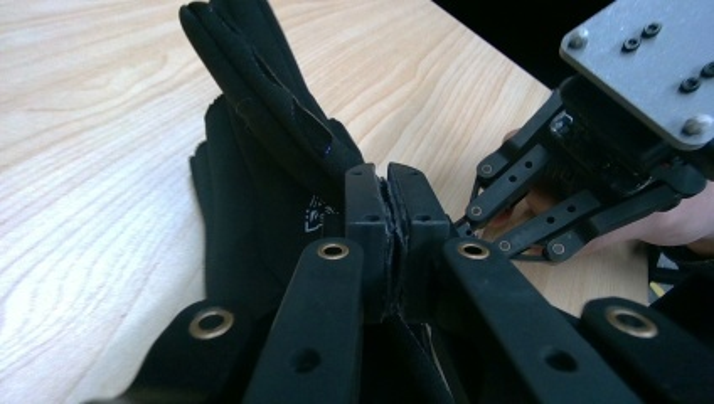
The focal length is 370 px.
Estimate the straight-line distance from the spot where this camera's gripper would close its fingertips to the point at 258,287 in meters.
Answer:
0.07

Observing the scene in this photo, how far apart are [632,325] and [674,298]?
17.83 inches

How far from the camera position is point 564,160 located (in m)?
0.17

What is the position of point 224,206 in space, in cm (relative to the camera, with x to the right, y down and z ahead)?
(-6.0, 0.2, 16.8)

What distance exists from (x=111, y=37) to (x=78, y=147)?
8.5 cm

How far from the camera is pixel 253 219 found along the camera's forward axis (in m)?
0.17

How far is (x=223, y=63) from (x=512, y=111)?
0.986ft

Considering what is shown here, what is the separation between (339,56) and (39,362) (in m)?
0.26

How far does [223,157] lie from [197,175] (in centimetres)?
1.7

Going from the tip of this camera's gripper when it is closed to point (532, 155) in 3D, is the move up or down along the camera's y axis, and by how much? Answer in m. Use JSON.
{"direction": "up", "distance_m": 0.028}

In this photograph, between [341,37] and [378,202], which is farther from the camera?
[341,37]

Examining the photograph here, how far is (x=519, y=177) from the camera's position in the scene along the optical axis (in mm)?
173

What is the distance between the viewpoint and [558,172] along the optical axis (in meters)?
0.17

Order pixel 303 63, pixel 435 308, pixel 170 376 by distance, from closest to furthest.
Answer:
pixel 170 376
pixel 435 308
pixel 303 63

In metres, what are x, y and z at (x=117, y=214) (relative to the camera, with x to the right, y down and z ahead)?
(-0.105, 0.006, 0.159)

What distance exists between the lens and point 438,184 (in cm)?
25.2

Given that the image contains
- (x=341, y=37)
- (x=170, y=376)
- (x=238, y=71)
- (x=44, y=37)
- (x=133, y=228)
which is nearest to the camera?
(x=170, y=376)

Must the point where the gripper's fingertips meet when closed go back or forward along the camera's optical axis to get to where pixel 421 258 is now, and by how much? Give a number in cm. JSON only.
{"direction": "back", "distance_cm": 2.7}

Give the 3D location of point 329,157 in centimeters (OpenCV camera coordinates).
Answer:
(-1.0, -1.6, 13.7)

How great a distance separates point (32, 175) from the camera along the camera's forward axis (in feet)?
0.51

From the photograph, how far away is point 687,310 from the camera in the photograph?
14.87 inches

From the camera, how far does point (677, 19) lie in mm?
118

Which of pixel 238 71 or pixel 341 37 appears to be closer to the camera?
pixel 238 71

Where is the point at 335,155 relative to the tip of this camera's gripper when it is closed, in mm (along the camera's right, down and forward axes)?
(-18, -24, 26)

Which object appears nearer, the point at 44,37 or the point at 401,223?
the point at 401,223

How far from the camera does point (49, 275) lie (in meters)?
0.14

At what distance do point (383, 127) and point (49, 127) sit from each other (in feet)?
0.62
